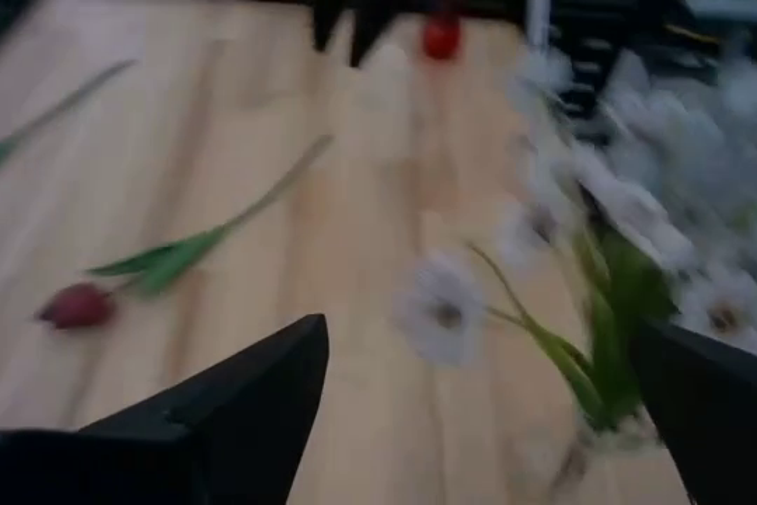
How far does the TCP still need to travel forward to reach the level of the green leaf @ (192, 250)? 31.1 cm.
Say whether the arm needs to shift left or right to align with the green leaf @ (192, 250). Left.
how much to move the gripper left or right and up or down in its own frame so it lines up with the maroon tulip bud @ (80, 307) Left: 30.7 cm, down: 11.0 cm.
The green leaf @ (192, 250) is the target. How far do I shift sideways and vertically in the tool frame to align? Left: 24.9 cm, down: 8.6 cm.
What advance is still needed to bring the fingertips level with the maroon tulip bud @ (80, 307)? 23.5 cm.
